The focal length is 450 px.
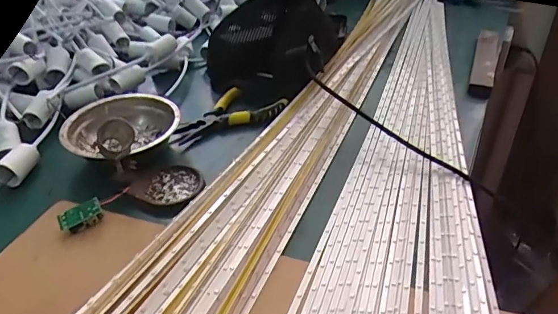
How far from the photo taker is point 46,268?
15.00 inches

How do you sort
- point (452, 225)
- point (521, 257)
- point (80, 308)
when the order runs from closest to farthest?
point (80, 308)
point (452, 225)
point (521, 257)

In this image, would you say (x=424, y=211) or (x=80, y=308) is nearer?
(x=80, y=308)

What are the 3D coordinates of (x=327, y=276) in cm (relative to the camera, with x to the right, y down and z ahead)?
(4.0, 9.8, 36.7)

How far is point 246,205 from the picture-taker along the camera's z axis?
1.366 feet

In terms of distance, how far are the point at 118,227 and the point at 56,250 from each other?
5.5 cm

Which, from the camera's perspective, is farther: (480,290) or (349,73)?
(349,73)

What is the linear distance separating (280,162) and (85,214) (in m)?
0.193

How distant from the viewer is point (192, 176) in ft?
1.543

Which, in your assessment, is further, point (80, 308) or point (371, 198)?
point (371, 198)

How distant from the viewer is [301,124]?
51.2 centimetres

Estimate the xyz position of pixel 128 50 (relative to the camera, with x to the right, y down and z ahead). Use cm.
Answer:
(-23.1, -16.4, 68.5)

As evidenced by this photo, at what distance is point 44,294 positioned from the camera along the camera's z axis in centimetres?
36.2

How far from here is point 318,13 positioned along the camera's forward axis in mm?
570

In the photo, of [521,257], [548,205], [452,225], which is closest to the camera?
[452,225]

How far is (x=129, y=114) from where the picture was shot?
0.528m

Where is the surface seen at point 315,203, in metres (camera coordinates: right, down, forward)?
(0.036, 0.046, 0.439)

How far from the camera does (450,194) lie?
42.9cm

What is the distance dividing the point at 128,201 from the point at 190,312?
0.158 meters

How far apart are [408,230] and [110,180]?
29.6cm

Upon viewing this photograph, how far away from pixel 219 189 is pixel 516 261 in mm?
730

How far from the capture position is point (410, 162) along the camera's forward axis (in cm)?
47.2

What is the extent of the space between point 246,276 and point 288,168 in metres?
0.132
